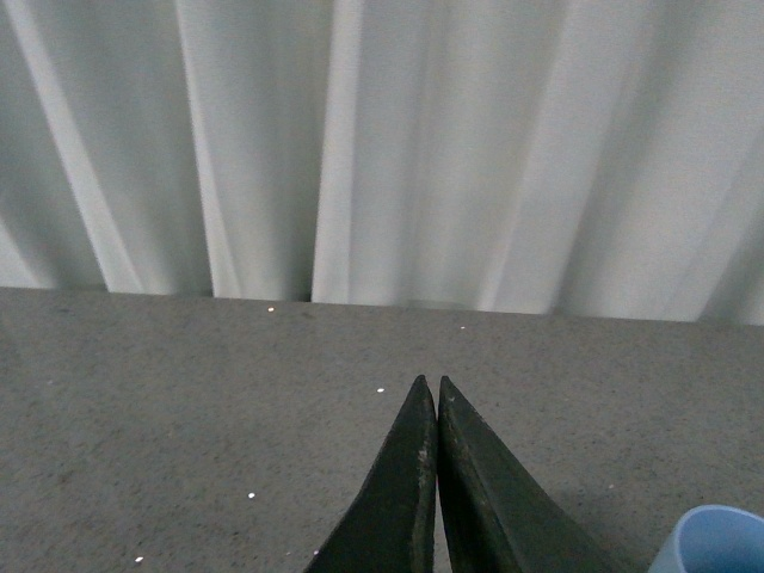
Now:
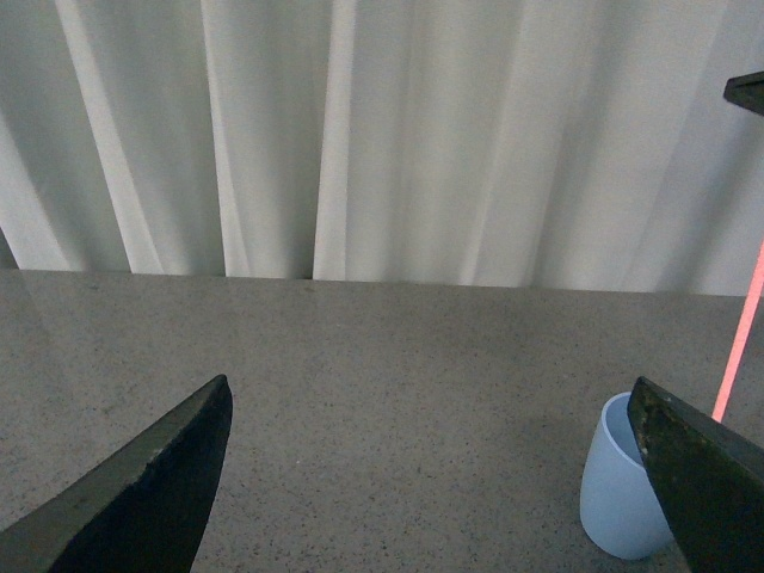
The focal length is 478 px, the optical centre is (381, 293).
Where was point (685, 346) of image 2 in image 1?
[740, 394]
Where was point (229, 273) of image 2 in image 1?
[218, 294]
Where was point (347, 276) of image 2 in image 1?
[351, 298]
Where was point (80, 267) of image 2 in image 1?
[50, 285]
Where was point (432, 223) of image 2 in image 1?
[448, 243]
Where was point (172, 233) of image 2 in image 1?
[151, 249]
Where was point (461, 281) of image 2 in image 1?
[480, 305]
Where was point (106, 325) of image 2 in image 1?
[74, 359]
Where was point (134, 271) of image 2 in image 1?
[110, 290]
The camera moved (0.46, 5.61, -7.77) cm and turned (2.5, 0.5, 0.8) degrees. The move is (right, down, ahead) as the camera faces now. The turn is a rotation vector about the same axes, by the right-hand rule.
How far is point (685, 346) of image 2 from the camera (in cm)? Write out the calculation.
In image 1: (740, 394)
Lens distortion: small
Without the rotation = (740, 394) rotated by (-2.5, -0.5, -0.8) degrees = (739, 410)
Parallax in y = 410 - 346 = 64 px
Pixels from centre = 410 - 293 = 117 px
Depth = (focal length * move down - pixels from centre * move ahead) / parallax = (478 * 5.61 - 117 * (-7.77)) / 64 = (2681.58 - (-909.09)) / 64 = 3590.67 / 64 = 56.1 cm
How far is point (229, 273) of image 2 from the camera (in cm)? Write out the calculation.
In image 1: (218, 294)
Lens distortion: small
Without the rotation = (218, 294) rotated by (-2.5, -0.5, -0.8) degrees = (213, 317)
Parallax in y = 317 - 273 = 44 px
Pixels from centre = 317 - 293 = 24 px
Depth = (focal length * move down - pixels from centre * move ahead) / parallax = (478 * 5.61 - 24 * (-7.77)) / 44 = (2681.58 - (-186.48)) / 44 = 2868.06 / 44 = 65.2 cm
